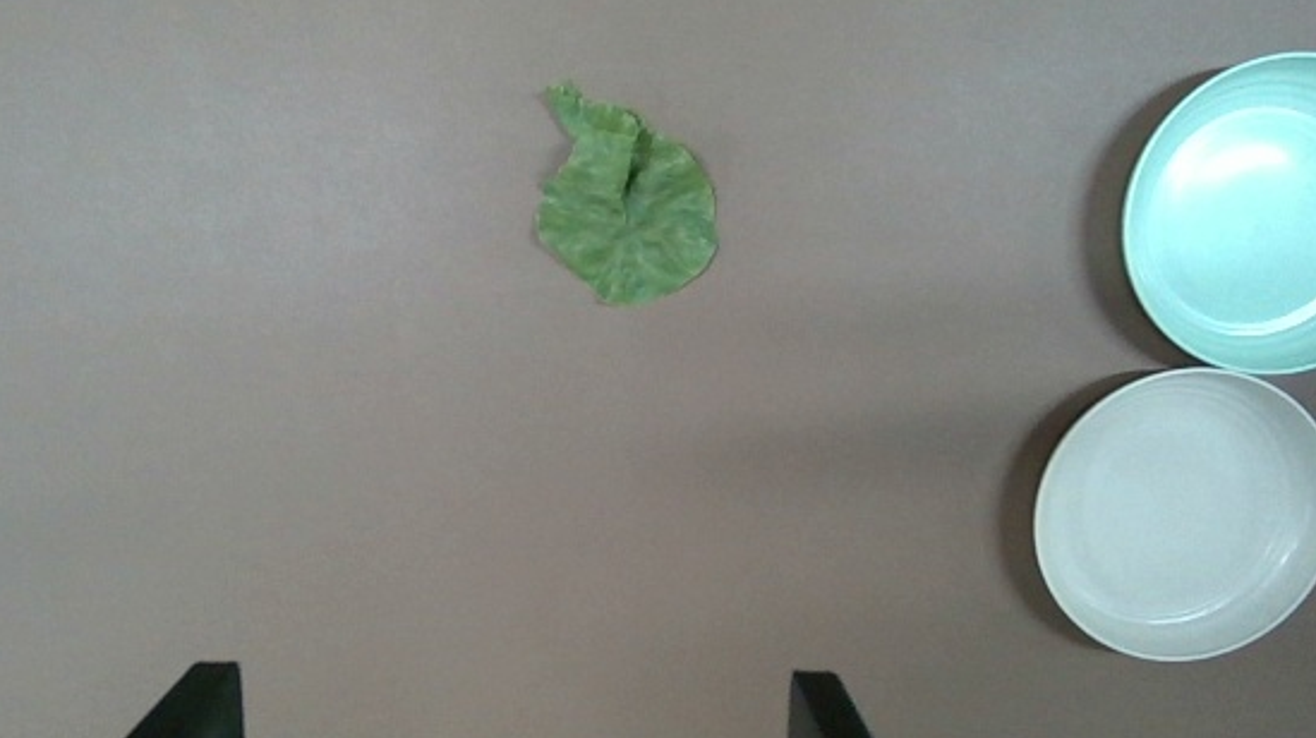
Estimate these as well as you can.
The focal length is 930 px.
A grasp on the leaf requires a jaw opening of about 4 inches.
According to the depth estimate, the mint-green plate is 23 inches from the camera.
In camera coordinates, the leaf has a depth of 23 inches.
